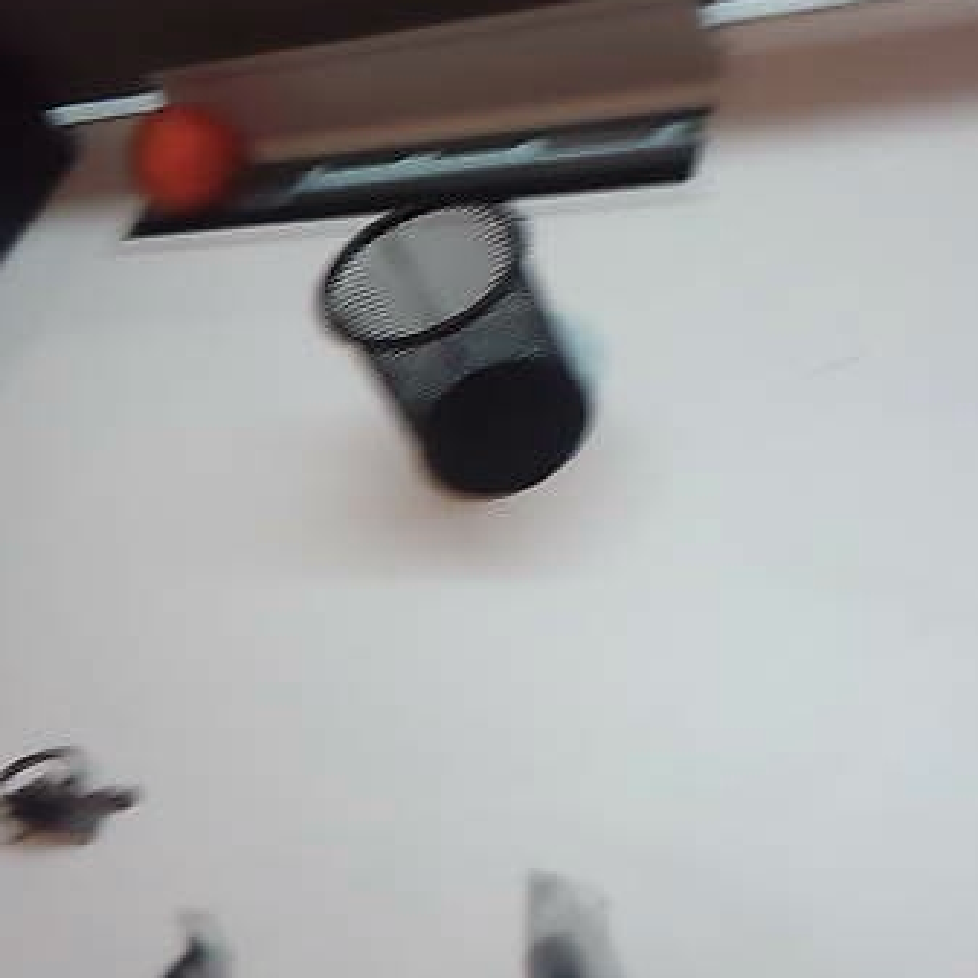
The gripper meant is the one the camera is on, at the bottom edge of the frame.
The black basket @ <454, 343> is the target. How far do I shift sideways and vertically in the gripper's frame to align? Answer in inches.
left by 1in / down by 6in
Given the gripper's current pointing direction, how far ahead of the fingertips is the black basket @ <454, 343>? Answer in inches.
roughly 15in
